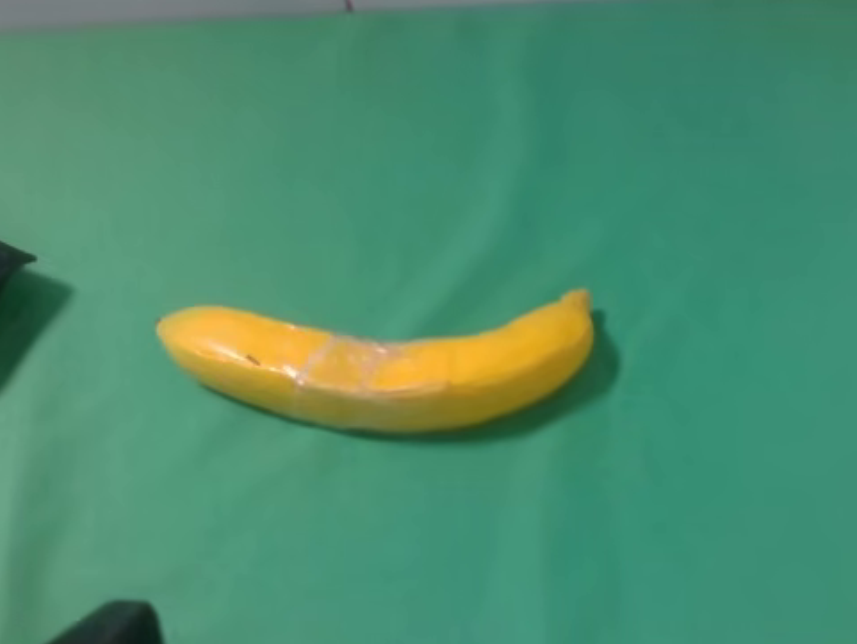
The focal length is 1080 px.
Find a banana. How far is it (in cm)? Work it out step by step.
Position in the image: (305, 373)
Edges: (193, 375), (586, 357)
Apparent size = √((586 − 193)² + (375 − 357)²) = 393 px
Actual size ≈ 16.6 cm
Depth = focal length × actual size / apparent size = 1080 × 16.6 / 393 = 45.6 cm
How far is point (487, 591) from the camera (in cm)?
40.9
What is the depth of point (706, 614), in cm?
40.2
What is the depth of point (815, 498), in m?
0.433
